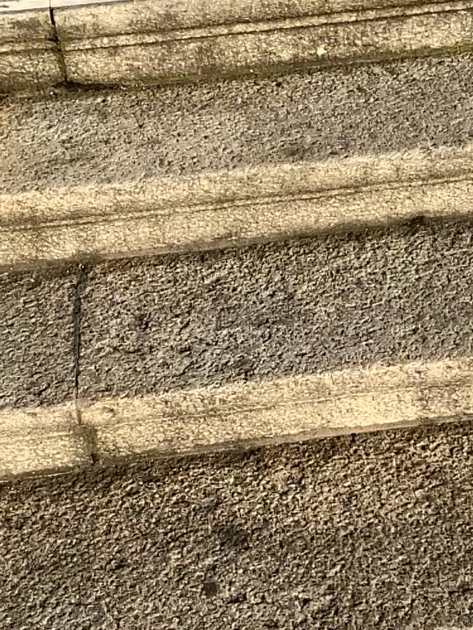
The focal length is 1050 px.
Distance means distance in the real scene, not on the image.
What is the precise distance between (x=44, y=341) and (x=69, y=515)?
0.77 ft

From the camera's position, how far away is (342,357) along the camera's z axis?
132cm

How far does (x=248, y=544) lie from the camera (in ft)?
4.11

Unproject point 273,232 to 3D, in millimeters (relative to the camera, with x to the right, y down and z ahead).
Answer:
(53, -119, 1539)

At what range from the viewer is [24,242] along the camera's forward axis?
152 centimetres

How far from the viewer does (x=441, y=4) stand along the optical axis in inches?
67.1

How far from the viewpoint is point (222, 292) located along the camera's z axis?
58.0 inches

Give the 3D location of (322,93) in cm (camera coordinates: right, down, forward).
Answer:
(14, -35, 167)

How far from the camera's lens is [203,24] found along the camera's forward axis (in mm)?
1678

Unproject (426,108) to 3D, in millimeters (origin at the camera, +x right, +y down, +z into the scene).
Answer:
(289, -313, 1612)

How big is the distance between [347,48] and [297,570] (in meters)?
0.89

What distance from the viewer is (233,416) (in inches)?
52.7

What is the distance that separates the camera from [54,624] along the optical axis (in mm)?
1165

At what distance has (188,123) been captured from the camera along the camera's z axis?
161 cm
